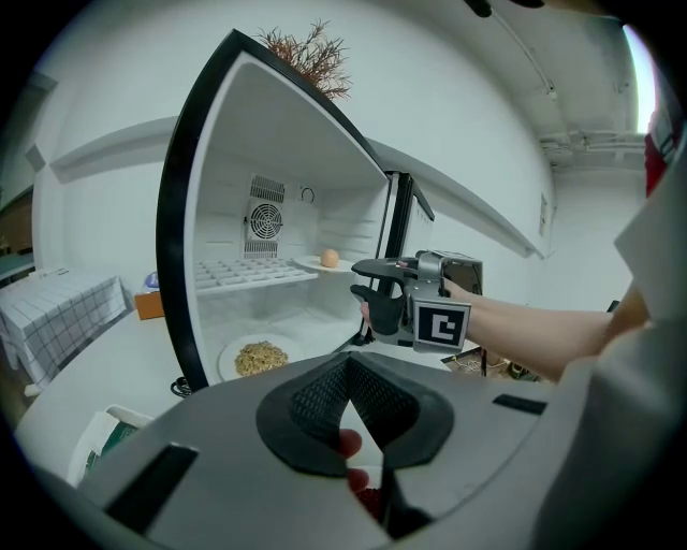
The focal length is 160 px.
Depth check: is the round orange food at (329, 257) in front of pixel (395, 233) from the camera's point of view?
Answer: Yes.
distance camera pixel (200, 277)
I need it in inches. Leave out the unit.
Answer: 6.8
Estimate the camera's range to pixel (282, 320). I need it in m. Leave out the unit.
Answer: 0.415
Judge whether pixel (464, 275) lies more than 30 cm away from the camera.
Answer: No.
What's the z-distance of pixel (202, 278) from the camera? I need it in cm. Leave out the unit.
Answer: 17.1
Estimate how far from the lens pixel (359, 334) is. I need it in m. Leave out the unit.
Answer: 0.463
